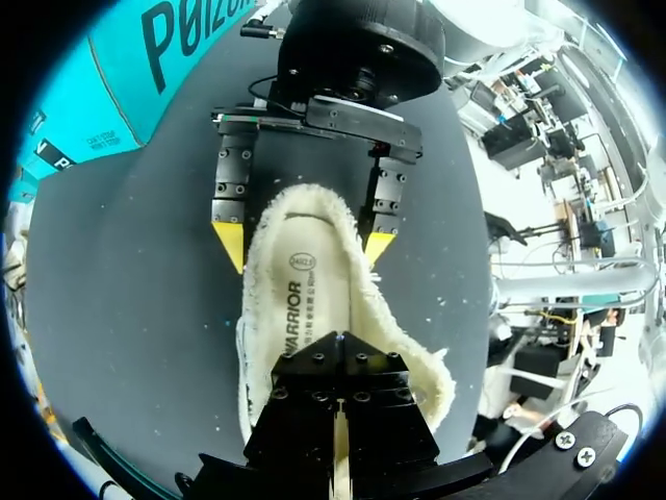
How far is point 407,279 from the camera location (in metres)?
0.202

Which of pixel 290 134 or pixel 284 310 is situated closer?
pixel 284 310

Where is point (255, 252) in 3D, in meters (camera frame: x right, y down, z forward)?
(-0.050, -0.002, 0.125)

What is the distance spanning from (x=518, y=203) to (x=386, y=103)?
2.720 metres

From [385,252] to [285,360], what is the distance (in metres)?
0.140

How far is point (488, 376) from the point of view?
4.365 feet

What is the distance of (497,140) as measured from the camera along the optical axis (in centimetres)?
136.9

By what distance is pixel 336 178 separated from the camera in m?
0.189

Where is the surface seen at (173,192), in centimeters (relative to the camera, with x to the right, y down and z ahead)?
(-13.4, -5.2, 13.5)

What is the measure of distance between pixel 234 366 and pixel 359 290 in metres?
0.111

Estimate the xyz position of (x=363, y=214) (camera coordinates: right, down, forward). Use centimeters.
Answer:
(1.8, -3.1, 15.8)

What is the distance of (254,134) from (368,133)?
6.6 cm

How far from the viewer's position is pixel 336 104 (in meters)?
0.102

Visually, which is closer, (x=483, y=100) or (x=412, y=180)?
(x=412, y=180)

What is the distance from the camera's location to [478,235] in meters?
0.259

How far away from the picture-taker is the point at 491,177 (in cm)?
162.3

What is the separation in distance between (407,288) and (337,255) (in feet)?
0.307

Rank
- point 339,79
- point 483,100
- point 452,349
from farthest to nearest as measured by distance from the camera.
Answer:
point 483,100
point 452,349
point 339,79

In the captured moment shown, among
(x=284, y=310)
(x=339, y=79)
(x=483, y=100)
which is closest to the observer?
(x=339, y=79)

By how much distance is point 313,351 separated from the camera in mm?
90

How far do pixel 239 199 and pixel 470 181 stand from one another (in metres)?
0.310

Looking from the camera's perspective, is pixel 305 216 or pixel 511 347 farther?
pixel 511 347

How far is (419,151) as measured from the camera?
129mm
